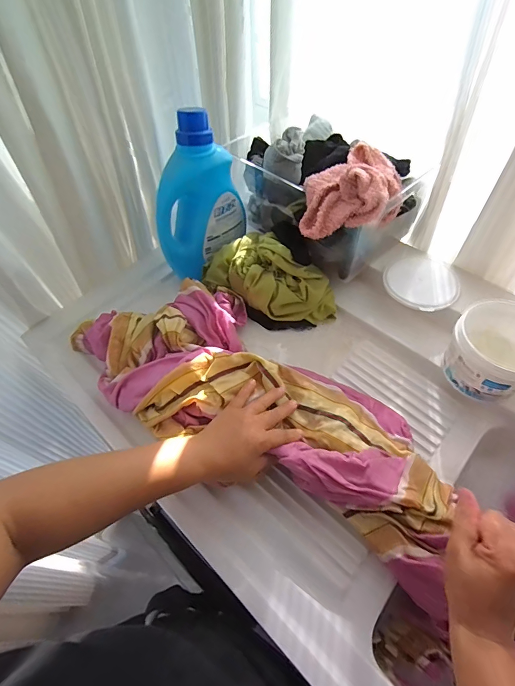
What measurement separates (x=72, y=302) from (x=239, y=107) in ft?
1.70

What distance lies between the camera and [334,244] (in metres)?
0.65

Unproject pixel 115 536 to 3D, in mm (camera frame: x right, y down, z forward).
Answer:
(-572, 779, 1465)

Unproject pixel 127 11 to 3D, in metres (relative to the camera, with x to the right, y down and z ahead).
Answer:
(-0.176, -0.451, 0.495)

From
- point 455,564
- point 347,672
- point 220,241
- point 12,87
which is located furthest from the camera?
point 220,241

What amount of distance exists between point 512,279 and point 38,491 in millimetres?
733

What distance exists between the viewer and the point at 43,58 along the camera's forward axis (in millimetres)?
483

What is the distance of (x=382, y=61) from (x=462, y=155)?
12.88 inches

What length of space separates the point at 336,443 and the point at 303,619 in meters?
0.20

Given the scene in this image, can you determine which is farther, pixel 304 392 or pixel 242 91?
pixel 242 91

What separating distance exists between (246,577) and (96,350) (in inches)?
16.45

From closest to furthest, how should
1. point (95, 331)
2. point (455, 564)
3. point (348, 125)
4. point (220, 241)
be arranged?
point (455, 564) → point (95, 331) → point (220, 241) → point (348, 125)

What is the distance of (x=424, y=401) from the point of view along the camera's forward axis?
1.897ft

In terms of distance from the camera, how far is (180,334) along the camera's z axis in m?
0.58

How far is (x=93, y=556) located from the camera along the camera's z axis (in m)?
1.25

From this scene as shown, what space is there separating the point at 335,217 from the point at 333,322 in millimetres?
203

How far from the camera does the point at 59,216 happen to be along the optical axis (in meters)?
0.62

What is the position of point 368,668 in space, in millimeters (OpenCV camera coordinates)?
(117, 344, 385)

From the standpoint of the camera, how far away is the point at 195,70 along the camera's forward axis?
62.1cm

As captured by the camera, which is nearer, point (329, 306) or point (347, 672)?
point (347, 672)

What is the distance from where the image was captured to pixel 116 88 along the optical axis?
0.54 m

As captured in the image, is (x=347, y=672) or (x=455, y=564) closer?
(x=455, y=564)

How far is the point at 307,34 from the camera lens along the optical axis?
0.65 metres
